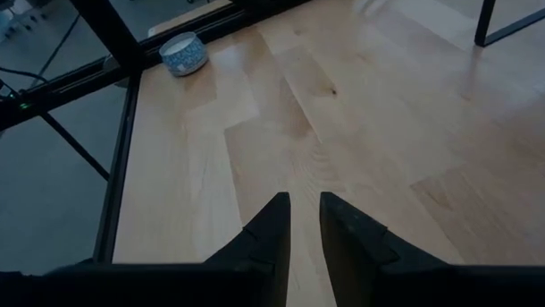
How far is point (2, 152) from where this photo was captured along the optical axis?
7.301 ft

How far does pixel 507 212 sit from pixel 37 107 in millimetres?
642

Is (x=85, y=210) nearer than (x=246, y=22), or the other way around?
(x=246, y=22)

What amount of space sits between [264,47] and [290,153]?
0.702 ft

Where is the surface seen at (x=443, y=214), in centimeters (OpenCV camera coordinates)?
(11.5, 4.1, 19.1)

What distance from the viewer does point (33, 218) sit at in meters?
1.573

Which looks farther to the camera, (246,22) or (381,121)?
(246,22)

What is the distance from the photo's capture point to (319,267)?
0.636ft

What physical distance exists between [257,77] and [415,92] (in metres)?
0.188

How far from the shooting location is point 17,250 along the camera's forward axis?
1444 mm

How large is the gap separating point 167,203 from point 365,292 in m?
0.243

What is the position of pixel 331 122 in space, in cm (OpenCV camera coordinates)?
(5.7, -3.0, 27.9)

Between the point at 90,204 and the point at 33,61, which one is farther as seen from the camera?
the point at 33,61

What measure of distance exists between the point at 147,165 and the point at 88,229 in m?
1.334

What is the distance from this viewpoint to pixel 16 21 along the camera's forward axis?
187.01 inches

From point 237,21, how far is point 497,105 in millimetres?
382

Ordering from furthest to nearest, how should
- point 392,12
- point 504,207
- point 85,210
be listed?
1. point 85,210
2. point 392,12
3. point 504,207

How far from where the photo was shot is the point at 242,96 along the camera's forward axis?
0.353 metres

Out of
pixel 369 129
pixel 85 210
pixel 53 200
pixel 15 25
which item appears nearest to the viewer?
pixel 369 129

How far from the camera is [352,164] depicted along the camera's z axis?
24.0 cm

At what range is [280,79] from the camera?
13.87 inches

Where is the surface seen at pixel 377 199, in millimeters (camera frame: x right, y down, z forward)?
(78, 34, 213)

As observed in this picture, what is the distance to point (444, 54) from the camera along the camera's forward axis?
293mm
